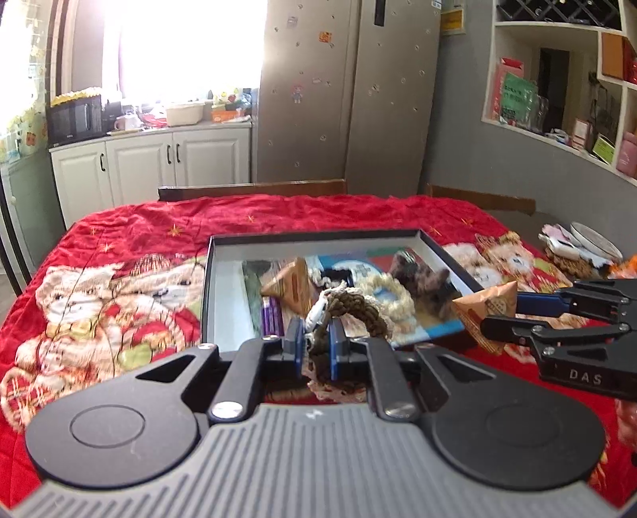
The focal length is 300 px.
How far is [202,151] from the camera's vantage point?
1.548 metres

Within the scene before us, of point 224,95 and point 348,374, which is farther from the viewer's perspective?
point 224,95

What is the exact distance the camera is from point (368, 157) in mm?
1441

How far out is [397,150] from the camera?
4.788 feet

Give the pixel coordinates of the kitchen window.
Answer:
(179, 52)

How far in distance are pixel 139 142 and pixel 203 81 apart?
0.670 meters

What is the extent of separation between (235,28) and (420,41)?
49.37 inches

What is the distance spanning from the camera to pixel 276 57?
109.1 centimetres

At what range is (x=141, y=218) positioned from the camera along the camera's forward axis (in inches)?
18.61

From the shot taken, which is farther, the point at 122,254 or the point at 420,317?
the point at 122,254

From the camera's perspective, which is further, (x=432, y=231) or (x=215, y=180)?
(x=215, y=180)

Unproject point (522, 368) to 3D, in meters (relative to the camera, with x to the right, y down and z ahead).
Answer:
(0.236, 0.131, 0.257)

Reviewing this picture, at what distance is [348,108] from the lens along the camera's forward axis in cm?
129.5

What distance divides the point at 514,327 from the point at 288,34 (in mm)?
1366

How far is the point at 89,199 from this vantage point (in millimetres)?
1467

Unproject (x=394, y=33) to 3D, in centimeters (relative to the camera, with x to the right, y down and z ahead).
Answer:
(38.9, -108.1, 112.4)

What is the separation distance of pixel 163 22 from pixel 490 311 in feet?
7.794

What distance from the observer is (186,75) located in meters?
1.649
